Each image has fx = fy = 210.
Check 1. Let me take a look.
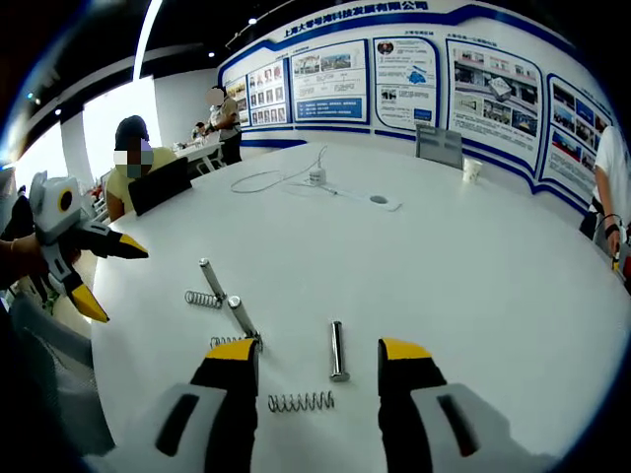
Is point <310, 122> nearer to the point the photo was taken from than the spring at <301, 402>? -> No.
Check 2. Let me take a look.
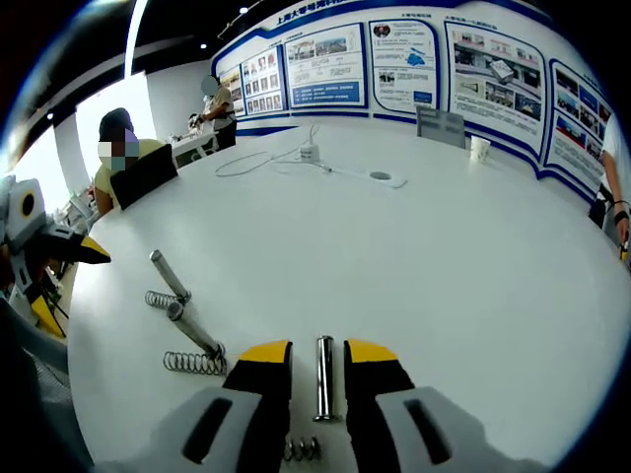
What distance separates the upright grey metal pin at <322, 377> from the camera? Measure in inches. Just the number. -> 4.2
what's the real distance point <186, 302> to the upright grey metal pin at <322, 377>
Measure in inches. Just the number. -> 5.6
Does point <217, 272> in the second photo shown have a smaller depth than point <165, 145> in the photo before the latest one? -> Yes.
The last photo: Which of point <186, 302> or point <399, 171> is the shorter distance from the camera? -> point <186, 302>
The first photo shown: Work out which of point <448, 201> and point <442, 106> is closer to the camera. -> point <448, 201>
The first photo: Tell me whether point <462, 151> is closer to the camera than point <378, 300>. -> No.
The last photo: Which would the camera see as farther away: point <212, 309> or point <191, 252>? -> point <191, 252>
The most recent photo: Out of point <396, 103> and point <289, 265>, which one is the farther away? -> point <396, 103>
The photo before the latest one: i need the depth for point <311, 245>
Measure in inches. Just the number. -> 12.1
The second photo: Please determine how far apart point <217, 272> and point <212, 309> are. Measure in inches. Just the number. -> 1.8
